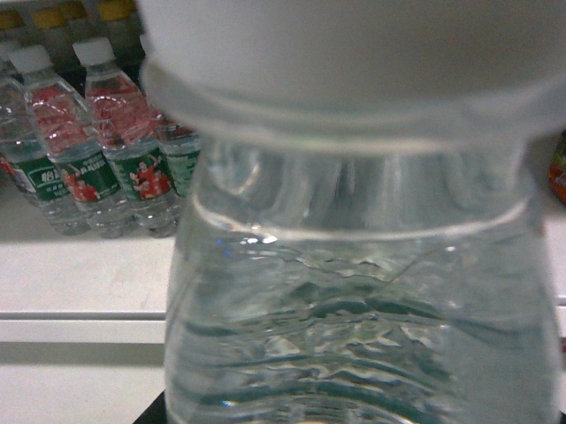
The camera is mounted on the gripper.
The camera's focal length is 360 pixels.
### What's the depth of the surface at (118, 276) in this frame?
39.8 cm, roughly.

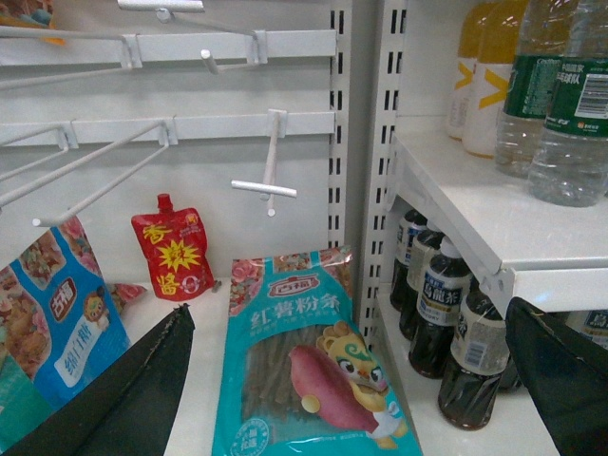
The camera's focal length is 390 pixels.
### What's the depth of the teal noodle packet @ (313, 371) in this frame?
41.6 cm, roughly.

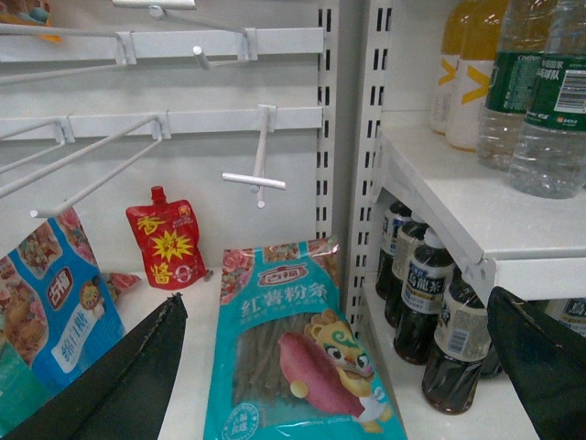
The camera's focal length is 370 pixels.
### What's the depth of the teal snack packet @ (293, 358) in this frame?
41.5 cm, roughly.

